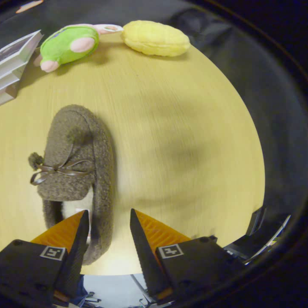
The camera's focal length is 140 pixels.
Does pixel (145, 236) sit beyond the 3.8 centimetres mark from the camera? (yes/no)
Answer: yes
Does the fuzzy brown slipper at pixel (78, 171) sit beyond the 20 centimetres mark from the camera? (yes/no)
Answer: no
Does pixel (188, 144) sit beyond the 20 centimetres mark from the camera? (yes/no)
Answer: yes
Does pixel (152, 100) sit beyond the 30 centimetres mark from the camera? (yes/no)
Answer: no
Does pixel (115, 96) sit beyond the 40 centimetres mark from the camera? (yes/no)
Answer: no
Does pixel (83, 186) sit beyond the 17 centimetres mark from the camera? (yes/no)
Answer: no
